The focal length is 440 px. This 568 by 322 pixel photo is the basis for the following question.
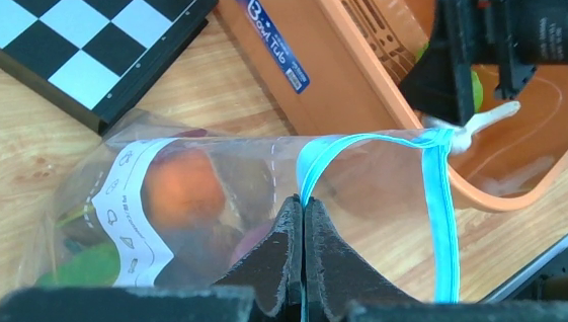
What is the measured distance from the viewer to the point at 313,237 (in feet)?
0.355

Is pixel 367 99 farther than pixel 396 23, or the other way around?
pixel 396 23

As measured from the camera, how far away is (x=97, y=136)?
0.362 meters

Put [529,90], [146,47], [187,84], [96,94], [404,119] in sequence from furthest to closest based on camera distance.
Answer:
[529,90], [187,84], [146,47], [96,94], [404,119]

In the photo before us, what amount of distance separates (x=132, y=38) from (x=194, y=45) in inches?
2.96

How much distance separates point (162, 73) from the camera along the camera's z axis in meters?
0.394

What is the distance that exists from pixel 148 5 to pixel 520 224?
1.630 ft

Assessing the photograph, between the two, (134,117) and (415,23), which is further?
(415,23)

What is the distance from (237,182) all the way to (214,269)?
4.0 centimetres

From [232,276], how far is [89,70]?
301 millimetres

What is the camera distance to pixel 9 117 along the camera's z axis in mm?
340

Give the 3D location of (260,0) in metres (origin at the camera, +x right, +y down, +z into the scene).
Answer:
(-0.018, -0.130, 0.353)

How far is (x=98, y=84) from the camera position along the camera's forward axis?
33.8cm

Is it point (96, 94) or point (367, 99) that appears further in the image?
point (96, 94)

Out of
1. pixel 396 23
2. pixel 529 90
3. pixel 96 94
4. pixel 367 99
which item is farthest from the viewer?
pixel 396 23

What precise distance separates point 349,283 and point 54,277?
0.902 ft

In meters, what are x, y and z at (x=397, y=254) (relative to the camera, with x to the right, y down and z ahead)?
(0.118, 0.097, 0.449)

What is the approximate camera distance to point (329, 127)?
365 millimetres

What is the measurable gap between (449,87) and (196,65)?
0.755 ft

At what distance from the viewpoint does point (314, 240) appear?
0.348 ft

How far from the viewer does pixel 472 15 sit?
11.44 inches

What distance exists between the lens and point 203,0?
15.67 inches

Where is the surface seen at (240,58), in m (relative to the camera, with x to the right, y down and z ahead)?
(-0.043, -0.103, 0.440)
